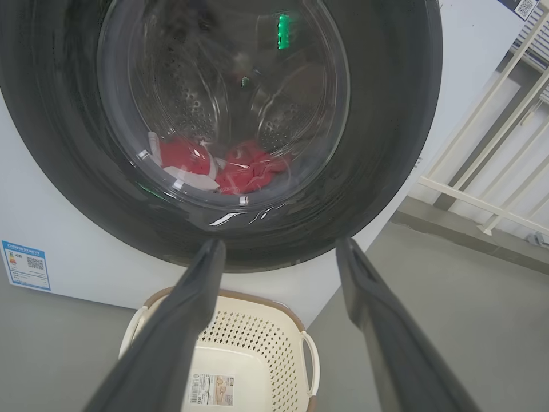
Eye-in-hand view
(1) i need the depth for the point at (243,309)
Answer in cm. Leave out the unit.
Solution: 54.4
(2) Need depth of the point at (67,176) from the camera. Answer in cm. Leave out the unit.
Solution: 35.9
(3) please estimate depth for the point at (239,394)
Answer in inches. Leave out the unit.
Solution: 20.3
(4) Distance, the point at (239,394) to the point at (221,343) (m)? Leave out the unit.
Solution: 0.106
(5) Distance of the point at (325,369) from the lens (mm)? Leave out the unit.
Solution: 624
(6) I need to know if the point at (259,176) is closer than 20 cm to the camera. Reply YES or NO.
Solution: NO
